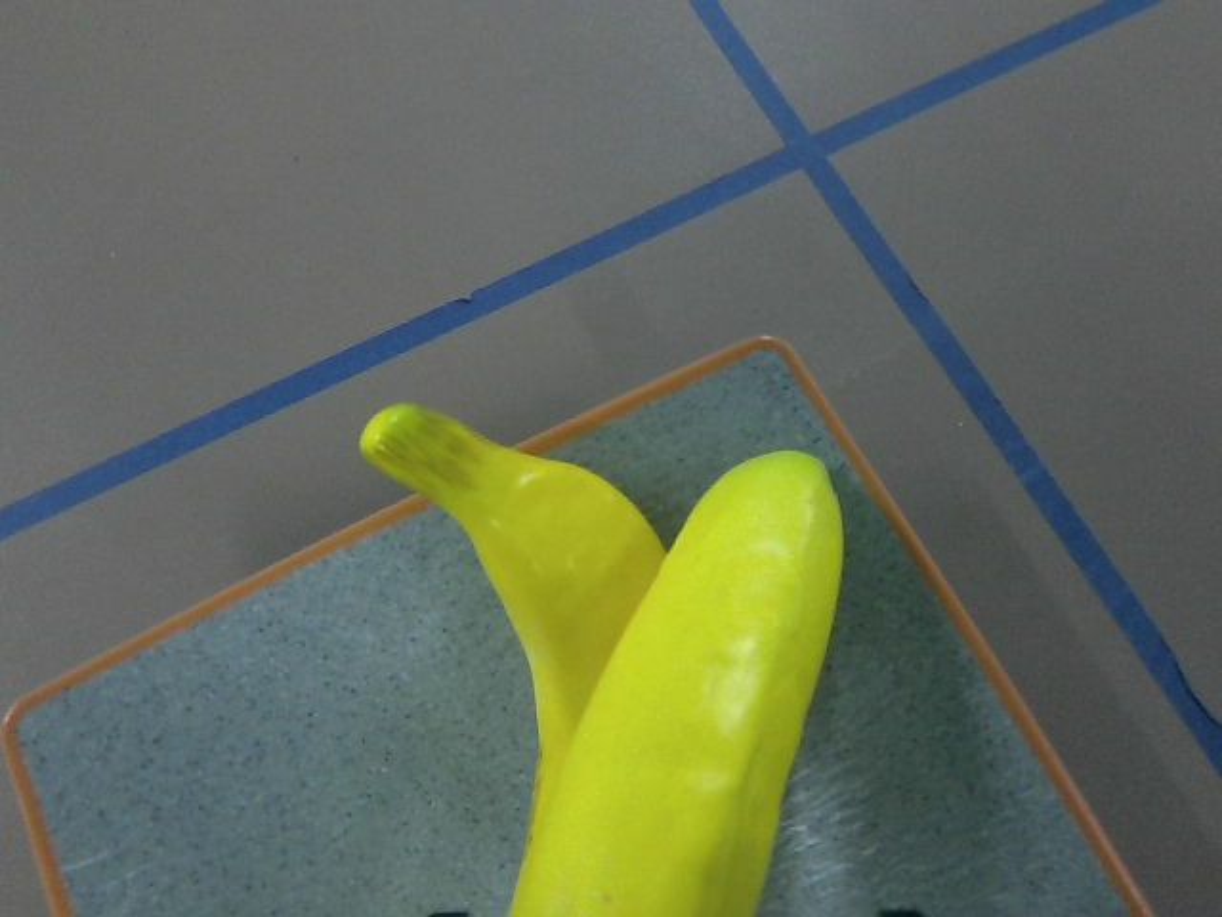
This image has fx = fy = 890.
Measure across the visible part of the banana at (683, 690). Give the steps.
Actual span ≈ 4.0 cm
Endpoints: (604, 670), (802, 722)
Span in the image = √((802 - 604)² + (722 - 670)²) = 205 px
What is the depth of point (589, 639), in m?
0.20
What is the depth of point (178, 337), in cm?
30.1
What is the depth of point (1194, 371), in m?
0.30
